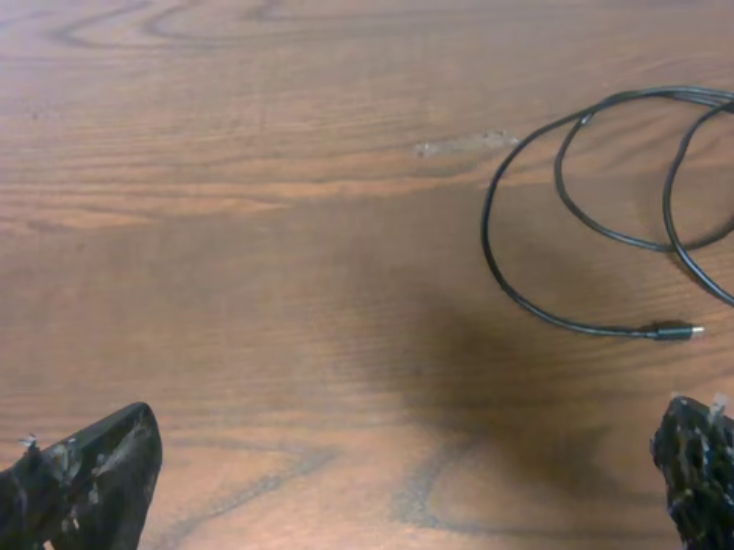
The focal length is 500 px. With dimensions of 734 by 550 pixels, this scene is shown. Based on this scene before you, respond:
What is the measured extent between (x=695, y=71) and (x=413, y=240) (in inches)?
11.55

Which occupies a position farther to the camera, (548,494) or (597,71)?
(597,71)

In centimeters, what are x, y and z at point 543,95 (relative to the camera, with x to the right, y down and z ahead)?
(14.9, -15.2, 40.8)

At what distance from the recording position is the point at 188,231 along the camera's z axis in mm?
380

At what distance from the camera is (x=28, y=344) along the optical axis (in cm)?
35.0

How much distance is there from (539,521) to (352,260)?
19.8 centimetres

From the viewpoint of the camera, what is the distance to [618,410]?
11.11 inches

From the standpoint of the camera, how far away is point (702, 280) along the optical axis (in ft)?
0.96

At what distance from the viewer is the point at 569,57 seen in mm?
427

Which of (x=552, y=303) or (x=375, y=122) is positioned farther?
(x=375, y=122)

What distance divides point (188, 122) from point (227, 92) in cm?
4.5

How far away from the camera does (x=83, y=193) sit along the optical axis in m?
0.41

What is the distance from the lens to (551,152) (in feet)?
1.24

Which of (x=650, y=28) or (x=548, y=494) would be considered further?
(x=650, y=28)

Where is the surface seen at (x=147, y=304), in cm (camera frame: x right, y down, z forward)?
(-15.1, 2.1, 35.4)

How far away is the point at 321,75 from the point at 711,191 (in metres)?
0.33

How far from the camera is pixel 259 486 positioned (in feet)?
0.94

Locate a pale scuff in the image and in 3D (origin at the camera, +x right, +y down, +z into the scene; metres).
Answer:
(464, 145), at (0.078, -0.103, 0.391)
